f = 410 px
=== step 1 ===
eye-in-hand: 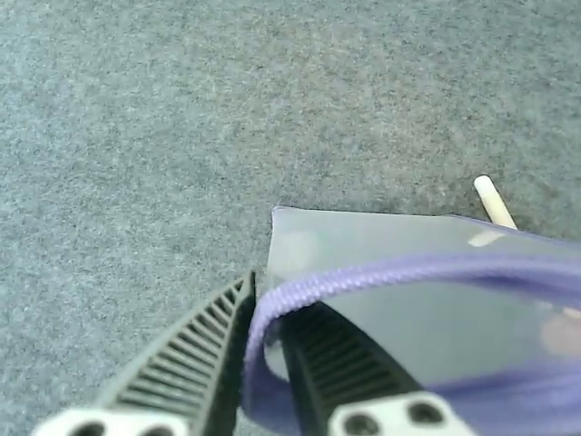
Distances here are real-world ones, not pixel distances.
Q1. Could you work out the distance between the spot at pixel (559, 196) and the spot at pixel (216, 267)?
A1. I'd say 0.25 metres.

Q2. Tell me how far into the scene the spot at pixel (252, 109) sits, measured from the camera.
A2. It's 0.33 metres away.

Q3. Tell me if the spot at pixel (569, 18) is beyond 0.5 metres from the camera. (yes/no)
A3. No.

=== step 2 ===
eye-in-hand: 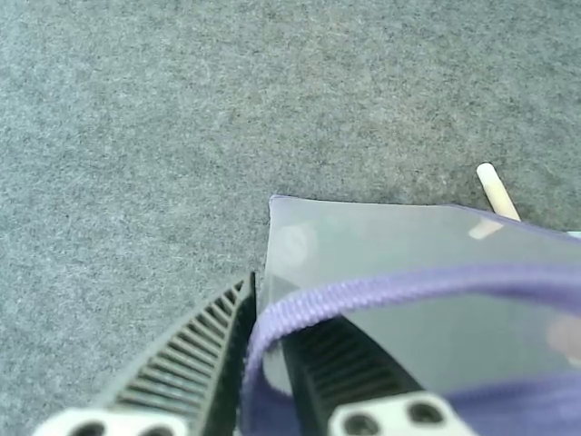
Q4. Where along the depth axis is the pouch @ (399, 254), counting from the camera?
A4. Roughly 0.27 metres from the viewpoint.

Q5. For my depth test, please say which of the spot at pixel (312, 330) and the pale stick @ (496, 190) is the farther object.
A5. The pale stick @ (496, 190) is deeper.

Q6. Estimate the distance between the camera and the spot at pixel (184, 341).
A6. Estimated at 0.10 metres.

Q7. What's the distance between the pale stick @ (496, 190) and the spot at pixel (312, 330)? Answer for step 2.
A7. 0.23 metres or so.

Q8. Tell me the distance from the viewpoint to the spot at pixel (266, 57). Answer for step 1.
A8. Maybe 0.34 metres.

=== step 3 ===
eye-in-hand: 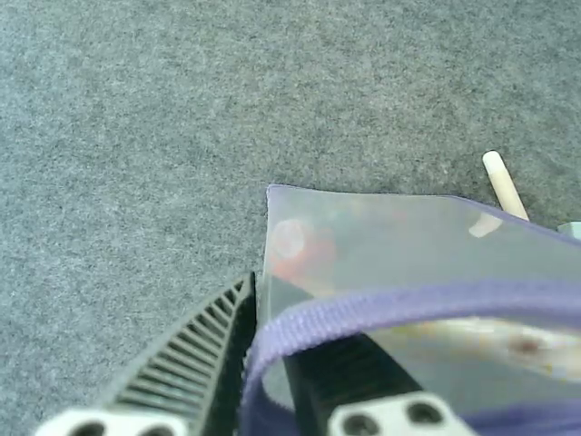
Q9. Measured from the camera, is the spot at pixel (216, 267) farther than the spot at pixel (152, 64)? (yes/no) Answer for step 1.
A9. No.

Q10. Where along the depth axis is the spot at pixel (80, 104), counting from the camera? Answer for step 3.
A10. 0.31 metres from the camera.

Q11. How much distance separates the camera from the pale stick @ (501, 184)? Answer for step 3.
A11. Depth: 0.28 metres.

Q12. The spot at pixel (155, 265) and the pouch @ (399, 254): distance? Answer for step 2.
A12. I'd say 0.17 metres.

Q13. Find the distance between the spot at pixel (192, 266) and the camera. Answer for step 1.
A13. That's 0.30 metres.

